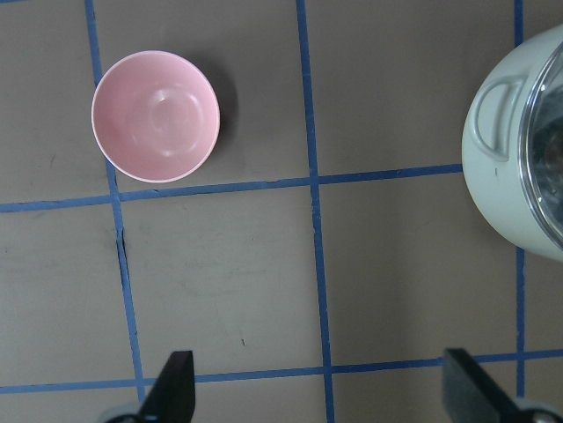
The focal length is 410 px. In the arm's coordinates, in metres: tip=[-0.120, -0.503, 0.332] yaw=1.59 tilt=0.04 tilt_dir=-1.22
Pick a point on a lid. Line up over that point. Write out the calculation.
Lid: pixel (537, 185)
Where the gripper would land: (303, 228)
Offset right in the picture ≈ 0.200 m
Offset up in the picture ≈ 0.056 m
Picture right, in the arm's axes = (cos(yaw), sin(yaw)) = (cos(1.59), sin(1.59)) = (-0.019, 1.000)
Picture up, in the arm's axes = (-sin(yaw), cos(yaw)) = (-1.000, -0.019)
Move = offset right * picture right + offset up * picture up = 0.200 * (-0.019, 1.000) + 0.056 * (-1.000, -0.019) = (-0.060, 0.199) m
New position = tip + move = (-0.120, -0.503) + (-0.060, 0.199) = (-0.180, -0.304) m
Distance to move = sqrt((-0.060)^2 + 0.199^2) = 0.208 m
Lined up before moving (within 0.02 m)? 0.208 >= 0.02, so no
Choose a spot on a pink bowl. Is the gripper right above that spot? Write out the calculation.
Pink bowl: pixel (155, 107)
Where the gripper would land: (303, 228)
Offset right in the picture ≈ -0.170 m
Offset up in the picture ≈ 0.141 m
Picture right, in the arm's axes = (cos(yaw), sin(yaw)) = (cos(1.59), sin(1.59)) = (-0.019, 1.000)
Picture up, in the arm's axes = (-sin(yaw), cos(yaw)) = (-1.000, -0.019)
Move = offset right * picture right + offset up * picture up = -0.170 * (-0.019, 1.000) + 0.141 * (-1.000, -0.019) = (-0.138, -0.173) m
New position = tip + move = (-0.120, -0.503) + (-0.138, -0.173) = (-0.258, -0.676) m
Distance to move = sqrt((-0.138)^2 + (-0.173)^2) = 0.221 m
Lined up (within 0.02 m)? 0.221 >= 0.02, so no
